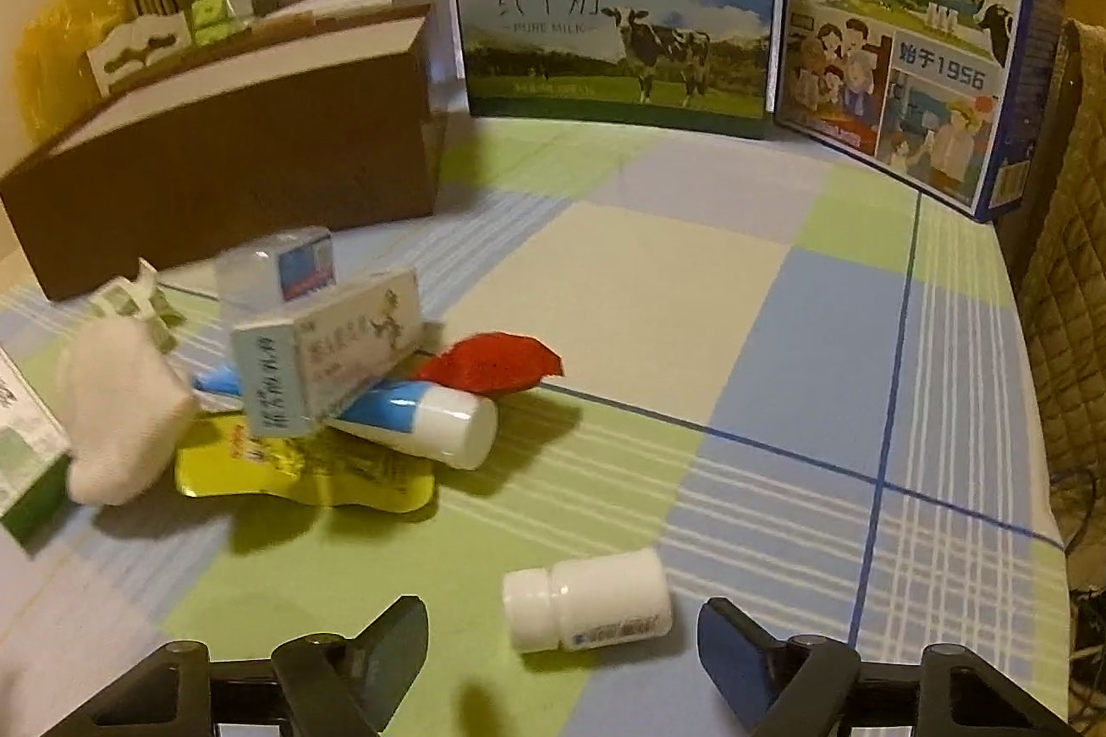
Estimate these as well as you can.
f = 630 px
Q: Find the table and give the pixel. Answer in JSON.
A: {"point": [734, 314]}
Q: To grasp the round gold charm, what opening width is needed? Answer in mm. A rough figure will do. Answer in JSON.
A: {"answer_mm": null}
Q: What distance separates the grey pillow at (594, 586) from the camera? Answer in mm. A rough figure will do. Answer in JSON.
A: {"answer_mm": null}
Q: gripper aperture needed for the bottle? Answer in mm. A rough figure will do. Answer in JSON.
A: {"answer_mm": 27}
